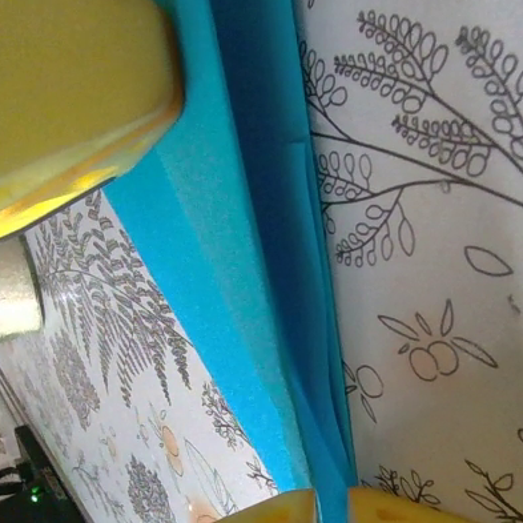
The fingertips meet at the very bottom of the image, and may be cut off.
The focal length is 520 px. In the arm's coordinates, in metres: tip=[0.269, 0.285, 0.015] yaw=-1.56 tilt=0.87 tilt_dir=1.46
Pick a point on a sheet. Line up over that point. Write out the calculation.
Sheet: at (246, 222)
Spot straight below the gripper: (337, 511)
Offset right in the image: about -0.012 m
Offset up in the image: about 0.052 m
Image right, in the arm's axes = (cos(yaw), sin(yaw)) = (cos(-1.56), sin(-1.56)) = (0.011, -1.000)
Image up, in the arm's axes = (-sin(yaw), cos(yaw)) = (1.000, 0.011)
Move = offset right * image right + offset up * image up = -0.012 * (0.011, -1.000) + 0.052 * (1.000, 0.011) = (0.052, 0.013) m
Target = tip + move = (0.269, 0.285) + (0.052, 0.013) = (0.321, 0.298) m
Length of the move = sqrt(0.052^2 + 0.013^2) = 0.054 m
Lined up to begin with (within 0.02 m)? 0.054 >= 0.02, so no
